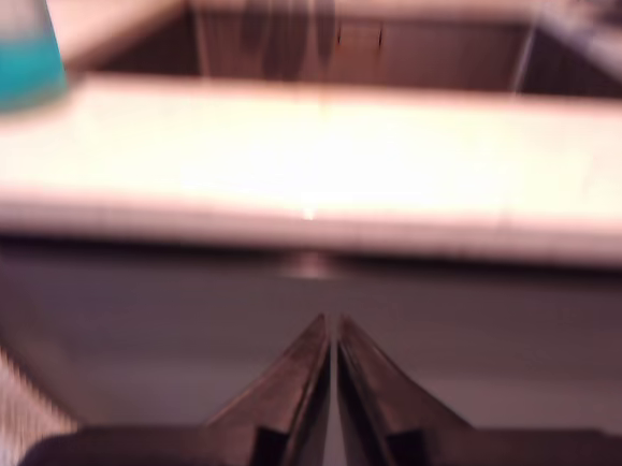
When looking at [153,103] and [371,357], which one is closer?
[371,357]

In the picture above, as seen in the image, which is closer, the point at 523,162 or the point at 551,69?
the point at 523,162

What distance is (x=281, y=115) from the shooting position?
0.264 meters

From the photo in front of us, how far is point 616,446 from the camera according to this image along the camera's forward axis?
5.4 centimetres

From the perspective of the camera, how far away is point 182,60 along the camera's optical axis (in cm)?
64.4

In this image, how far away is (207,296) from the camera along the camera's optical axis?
22.3 cm

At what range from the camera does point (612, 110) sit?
281mm

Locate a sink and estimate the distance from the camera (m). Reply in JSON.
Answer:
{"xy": [361, 48], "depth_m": 0.654}

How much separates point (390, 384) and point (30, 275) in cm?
18.5

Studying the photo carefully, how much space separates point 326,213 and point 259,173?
3.9 cm

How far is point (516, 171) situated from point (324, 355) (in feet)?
0.486

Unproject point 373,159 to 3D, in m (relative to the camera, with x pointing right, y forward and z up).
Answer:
(0.029, 0.223, 0.034)

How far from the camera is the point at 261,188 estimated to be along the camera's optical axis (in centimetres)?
19.9

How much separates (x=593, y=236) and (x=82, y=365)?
0.810ft

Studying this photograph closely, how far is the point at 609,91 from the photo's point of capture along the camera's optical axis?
412 mm

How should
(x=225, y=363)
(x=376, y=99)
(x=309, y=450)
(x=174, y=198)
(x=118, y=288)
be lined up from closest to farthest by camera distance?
1. (x=309, y=450)
2. (x=174, y=198)
3. (x=118, y=288)
4. (x=225, y=363)
5. (x=376, y=99)

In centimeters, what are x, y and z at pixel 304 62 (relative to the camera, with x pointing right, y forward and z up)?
(-0.9, 67.0, 23.5)

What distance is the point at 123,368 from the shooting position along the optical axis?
10.28 inches
